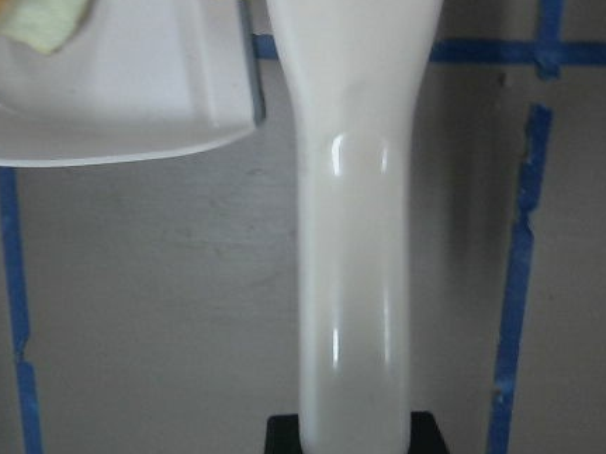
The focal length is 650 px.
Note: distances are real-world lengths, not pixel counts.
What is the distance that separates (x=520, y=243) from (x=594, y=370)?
2.85 inches

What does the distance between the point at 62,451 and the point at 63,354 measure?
56 mm

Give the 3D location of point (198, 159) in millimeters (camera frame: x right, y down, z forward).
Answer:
(-44, -28, 274)

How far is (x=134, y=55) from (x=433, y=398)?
0.663 feet

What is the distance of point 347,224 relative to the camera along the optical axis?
0.447 feet

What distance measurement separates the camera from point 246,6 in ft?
0.829

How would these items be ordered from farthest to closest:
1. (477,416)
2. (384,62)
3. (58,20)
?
1. (477,416)
2. (58,20)
3. (384,62)

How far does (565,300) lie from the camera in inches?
11.28

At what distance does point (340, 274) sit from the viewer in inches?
5.39

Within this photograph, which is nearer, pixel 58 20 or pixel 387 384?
pixel 387 384

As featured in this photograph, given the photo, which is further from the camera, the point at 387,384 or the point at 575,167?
the point at 575,167

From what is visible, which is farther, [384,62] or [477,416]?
[477,416]

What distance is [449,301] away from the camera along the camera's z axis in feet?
0.950

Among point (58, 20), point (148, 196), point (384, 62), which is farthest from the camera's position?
point (148, 196)

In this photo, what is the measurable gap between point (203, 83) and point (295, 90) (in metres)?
0.131

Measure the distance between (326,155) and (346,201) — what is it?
0.011 metres

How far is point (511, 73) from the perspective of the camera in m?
0.255

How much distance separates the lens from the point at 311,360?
0.461 ft

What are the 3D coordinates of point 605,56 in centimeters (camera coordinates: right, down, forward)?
(11.6, -6.6, 25.1)

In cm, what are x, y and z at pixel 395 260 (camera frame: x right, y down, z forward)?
(2.0, 0.7, 13.9)

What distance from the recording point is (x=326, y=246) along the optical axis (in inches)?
5.43

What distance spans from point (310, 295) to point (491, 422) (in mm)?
204

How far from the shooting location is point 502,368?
30.0 cm
